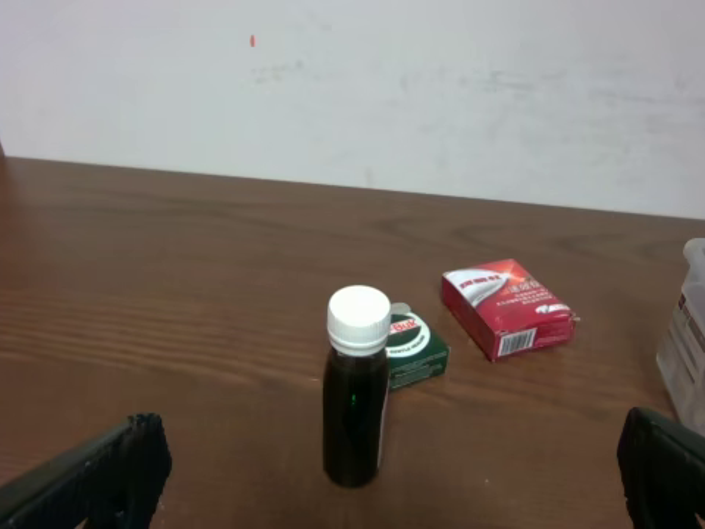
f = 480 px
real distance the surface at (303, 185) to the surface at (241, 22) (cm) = 20
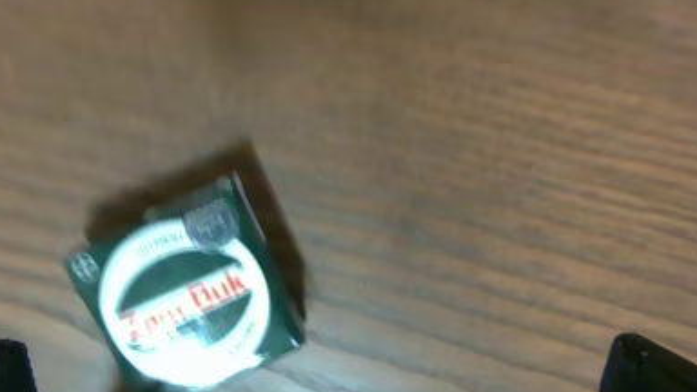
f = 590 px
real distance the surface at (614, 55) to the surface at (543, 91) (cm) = 3
